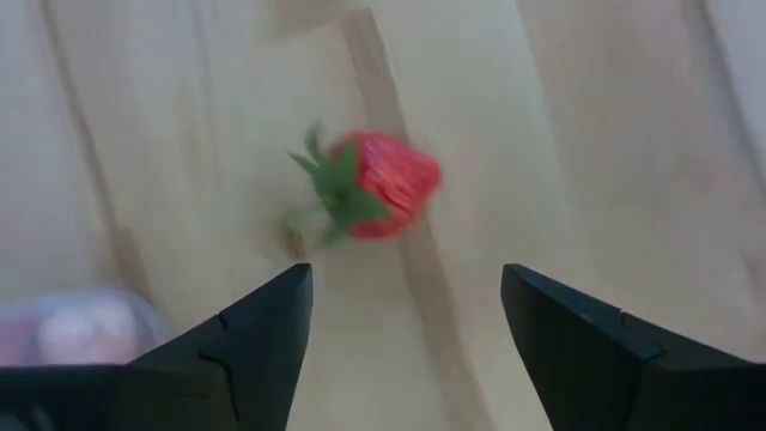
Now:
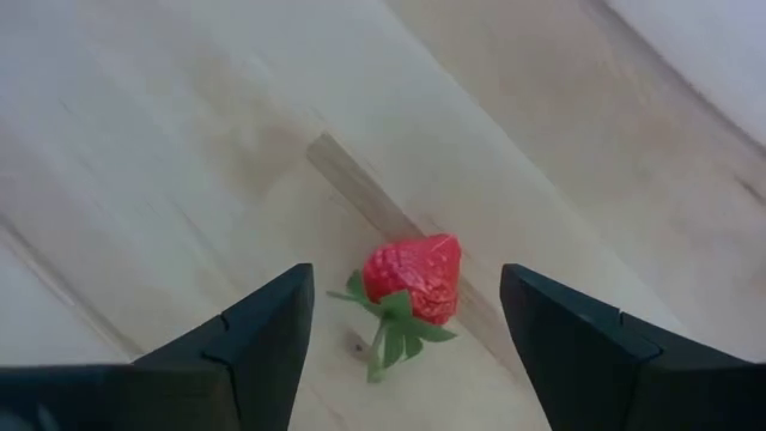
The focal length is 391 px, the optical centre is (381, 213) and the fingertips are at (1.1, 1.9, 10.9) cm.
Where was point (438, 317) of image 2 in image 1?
[390, 219]
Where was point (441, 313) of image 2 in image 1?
[394, 215]
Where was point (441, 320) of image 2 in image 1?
[392, 224]
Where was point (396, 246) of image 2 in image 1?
[377, 135]
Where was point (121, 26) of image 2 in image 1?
out of view
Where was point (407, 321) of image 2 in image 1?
[353, 197]
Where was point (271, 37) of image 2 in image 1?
out of view
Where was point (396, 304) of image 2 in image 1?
[348, 175]
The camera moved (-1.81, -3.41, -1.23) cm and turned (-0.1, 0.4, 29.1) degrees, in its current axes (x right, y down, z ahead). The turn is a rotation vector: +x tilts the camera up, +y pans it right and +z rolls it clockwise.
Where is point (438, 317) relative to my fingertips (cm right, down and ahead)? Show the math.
Match in image 1: (390, 219)
Lens distortion: small
Without the rotation = (390, 219) rotated by (0.1, -0.4, -29.1) degrees = (389, 214)
Shift in y = 214 - 317 = -103 px
Pixels from centre = 214 - 213 = 1 px
Depth = (focal length · move down - pixels from centre · move ahead) / shift = (391 · (-3.41) - 1 · (-1.23)) / (-103) = (-1333.31 - (-1.23)) / (-103) = -1332.08 / (-103) = 12.9 cm
Right of the camera = (x - centre x) · depth / focal length = (438 - 381) · 12.9 / 391 = 1.9 cm
Down from the camera = (y - centre y) · depth / focal length = (317 - 213) · 12.9 / 391 = 3.4 cm
Offset = (right, down, depth) - fingertips = (1.9, 3.4, 12.9) - (1.1, 1.9, 10.9) = (0.8, 1.5, 2.0) cm
If I closed now, would that point be between the fingertips? no
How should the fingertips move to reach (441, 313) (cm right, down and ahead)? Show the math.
Match in image 1: (394, 215)
Lens distortion: small
Without the rotation = (394, 215) rotated by (0.1, -0.4, -29.1) degrees = (391, 208)
Shift in y = 208 - 313 = -105 px
Pixels from centre = 208 - 213 = -5 px
Depth = (focal length · move down - pixels from centre · move ahead) / shift = (391 · (-3.41) - (-5) · (-1.23)) / (-105) = (-1333.31 - 6.15) / (-105) = -1339.46 / (-105) = 12.8 cm
Right of the camera = (x - centre x) · depth / focal length = (441 - 381) · 12.8 / 391 = 2.0 cm
Down from the camera = (y - centre y) · depth / focal length = (313 - 213) · 12.8 / 391 = 3.3 cm
Offset = (right, down, depth) - fingertips = (2.0, 3.3, 12.8) - (1.1, 1.9, 10.9) = (0.9, 1.4, 1.9) cm
If I closed now, would that point be between the fingertips? no
